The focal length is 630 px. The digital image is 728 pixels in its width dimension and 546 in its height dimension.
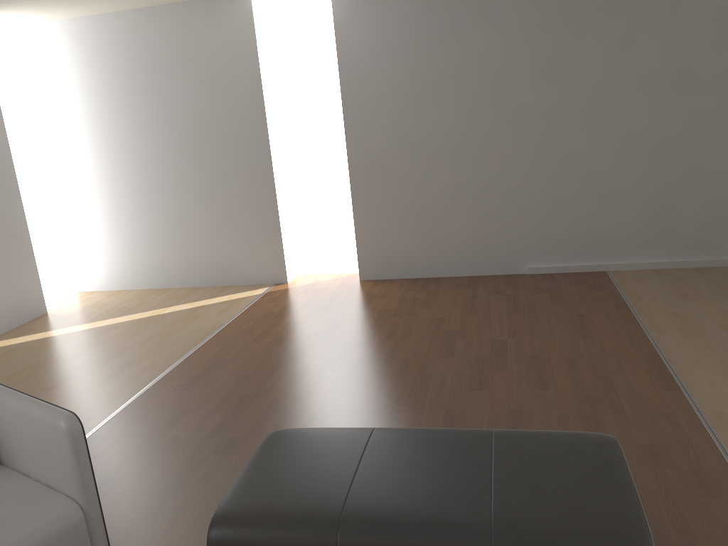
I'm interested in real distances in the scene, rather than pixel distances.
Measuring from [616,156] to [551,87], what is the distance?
78 centimetres

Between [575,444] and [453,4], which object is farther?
[453,4]

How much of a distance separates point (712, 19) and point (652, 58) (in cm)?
48

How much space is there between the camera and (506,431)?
2.23 metres

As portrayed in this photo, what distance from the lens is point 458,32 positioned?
513 centimetres

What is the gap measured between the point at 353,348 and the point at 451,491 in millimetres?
2282

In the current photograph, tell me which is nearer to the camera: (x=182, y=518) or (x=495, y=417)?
(x=182, y=518)

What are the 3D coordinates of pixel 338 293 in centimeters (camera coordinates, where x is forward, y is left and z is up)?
(549, 22, -18)

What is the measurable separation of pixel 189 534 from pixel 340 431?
2.30ft

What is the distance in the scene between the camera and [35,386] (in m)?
4.03

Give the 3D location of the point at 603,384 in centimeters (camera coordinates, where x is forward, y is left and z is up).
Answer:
(328, -125, -58)

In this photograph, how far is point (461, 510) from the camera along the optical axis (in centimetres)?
182

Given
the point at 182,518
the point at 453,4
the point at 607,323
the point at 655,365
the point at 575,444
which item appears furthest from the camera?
the point at 453,4

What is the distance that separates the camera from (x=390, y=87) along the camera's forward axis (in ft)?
17.5

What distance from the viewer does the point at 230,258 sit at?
19.9 feet

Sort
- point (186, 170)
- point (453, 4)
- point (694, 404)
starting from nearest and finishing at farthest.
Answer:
point (694, 404) → point (453, 4) → point (186, 170)

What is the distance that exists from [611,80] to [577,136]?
1.59 ft

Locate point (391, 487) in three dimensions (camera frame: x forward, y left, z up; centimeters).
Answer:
(195, -8, -66)

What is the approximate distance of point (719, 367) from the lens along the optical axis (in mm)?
3339

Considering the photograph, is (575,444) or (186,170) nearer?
(575,444)

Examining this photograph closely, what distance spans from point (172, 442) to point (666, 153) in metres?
4.28

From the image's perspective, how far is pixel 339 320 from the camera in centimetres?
474

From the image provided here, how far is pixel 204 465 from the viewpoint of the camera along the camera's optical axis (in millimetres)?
2876
